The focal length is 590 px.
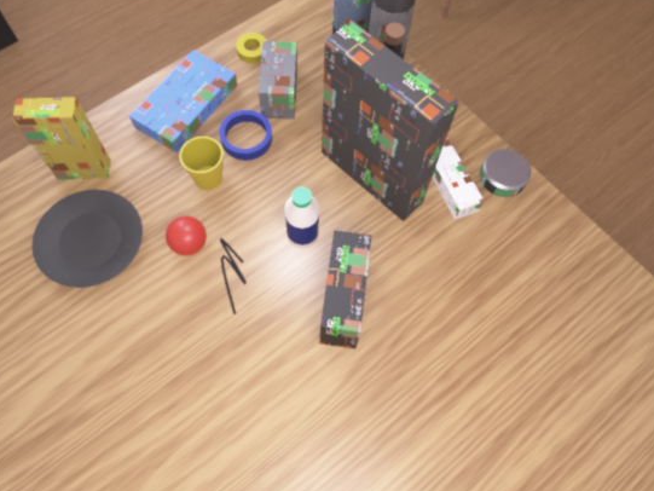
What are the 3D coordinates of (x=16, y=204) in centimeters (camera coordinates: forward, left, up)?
(103.5, 54.4, 7.1)

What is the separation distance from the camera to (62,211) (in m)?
1.019

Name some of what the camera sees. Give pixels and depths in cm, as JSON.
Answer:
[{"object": "box", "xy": [382, 120], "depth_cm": 86.9}, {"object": "plate", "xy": [87, 238], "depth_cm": 100.7}]

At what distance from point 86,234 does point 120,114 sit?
0.834 feet

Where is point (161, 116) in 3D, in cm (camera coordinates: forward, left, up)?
(107.8, 30.1, 23.4)

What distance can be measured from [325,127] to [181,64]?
12.92 inches

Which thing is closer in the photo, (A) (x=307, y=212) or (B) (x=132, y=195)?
(A) (x=307, y=212)

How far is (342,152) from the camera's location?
1033mm

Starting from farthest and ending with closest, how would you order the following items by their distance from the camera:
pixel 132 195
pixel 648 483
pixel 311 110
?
pixel 311 110 > pixel 132 195 > pixel 648 483

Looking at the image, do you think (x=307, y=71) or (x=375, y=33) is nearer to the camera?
(x=375, y=33)

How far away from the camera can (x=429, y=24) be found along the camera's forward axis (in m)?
2.065

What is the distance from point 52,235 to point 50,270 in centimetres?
6.7

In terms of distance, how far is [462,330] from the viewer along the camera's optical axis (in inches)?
37.83

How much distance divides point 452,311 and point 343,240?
0.223 metres

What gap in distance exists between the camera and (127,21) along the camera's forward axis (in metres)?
2.037

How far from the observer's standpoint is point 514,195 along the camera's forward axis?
1.061 m

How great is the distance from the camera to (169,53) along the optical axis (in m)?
1.982

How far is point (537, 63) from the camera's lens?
200.5 centimetres
